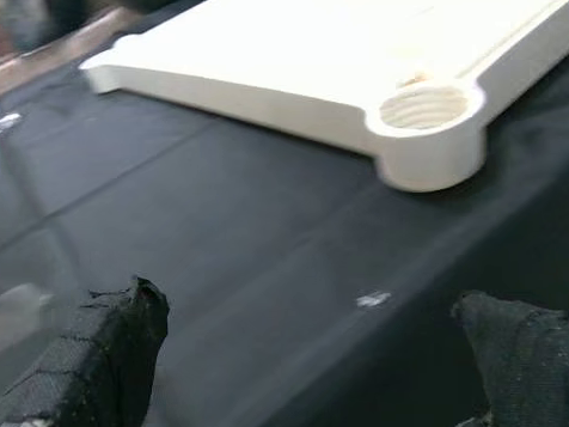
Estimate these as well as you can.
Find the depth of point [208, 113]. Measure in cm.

The depth is 45.3 centimetres.

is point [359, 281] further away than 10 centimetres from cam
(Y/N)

Y.

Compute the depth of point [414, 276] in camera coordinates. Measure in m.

I'd say 0.209 metres.

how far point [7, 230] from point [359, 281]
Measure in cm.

Straight line: 30.1 centimetres.

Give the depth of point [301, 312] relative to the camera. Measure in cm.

21.3 centimetres from the camera.

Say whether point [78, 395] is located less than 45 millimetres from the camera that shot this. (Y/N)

N.

